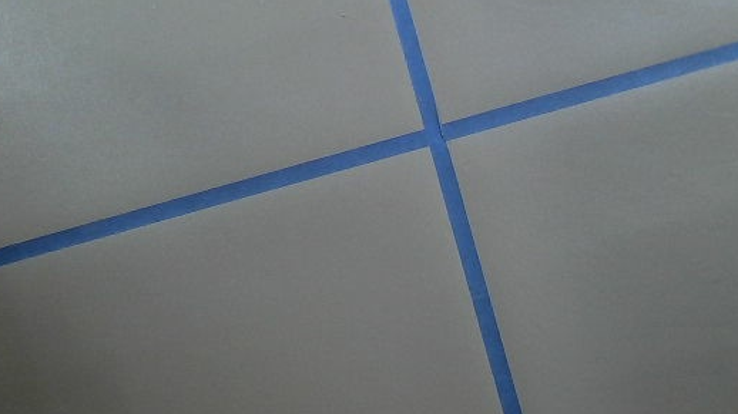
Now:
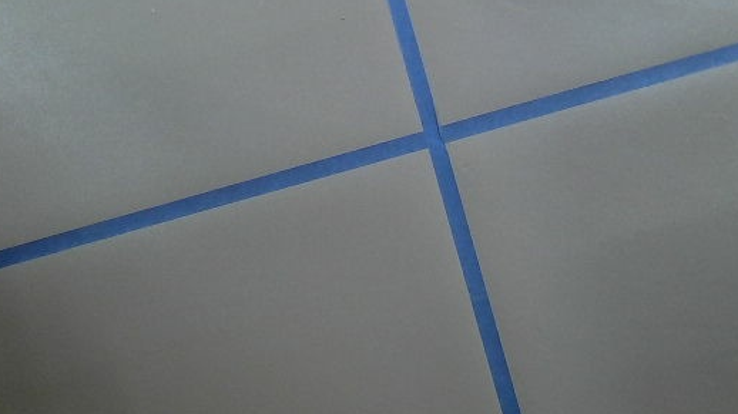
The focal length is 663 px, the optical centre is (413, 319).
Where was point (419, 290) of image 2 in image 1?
[420, 289]
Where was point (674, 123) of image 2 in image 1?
[675, 121]
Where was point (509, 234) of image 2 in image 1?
[510, 232]
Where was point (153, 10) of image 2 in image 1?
[153, 8]
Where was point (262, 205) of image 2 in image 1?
[262, 203]
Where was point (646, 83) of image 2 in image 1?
[647, 81]
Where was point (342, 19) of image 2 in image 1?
[343, 16]
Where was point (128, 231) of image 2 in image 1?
[128, 229]
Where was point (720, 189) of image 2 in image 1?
[721, 188]
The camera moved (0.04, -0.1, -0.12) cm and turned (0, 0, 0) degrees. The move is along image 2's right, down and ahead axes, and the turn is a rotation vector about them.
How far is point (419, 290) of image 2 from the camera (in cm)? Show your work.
Same point in image 1: (420, 289)
Lens distortion: small
Corrected for the turn = (420, 289) rotated by (0, 0, 0) degrees = (420, 289)
Disparity in x = 420 − 419 = 1 px, too small to triangulate
Depth ≈ 36.9 cm
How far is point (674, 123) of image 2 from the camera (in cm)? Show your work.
Same point in image 1: (675, 121)
Lens distortion: small
Corrected for the turn = (675, 121) rotated by (0, 0, 0) degrees = (675, 121)
Disparity in y = 121 − 123 = -2 px, too small to triangulate
Depth ≈ 36.7 cm
